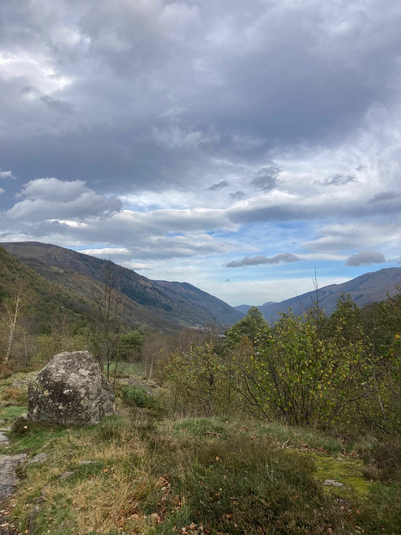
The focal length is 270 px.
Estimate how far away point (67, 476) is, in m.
5.672
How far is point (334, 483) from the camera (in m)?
4.625
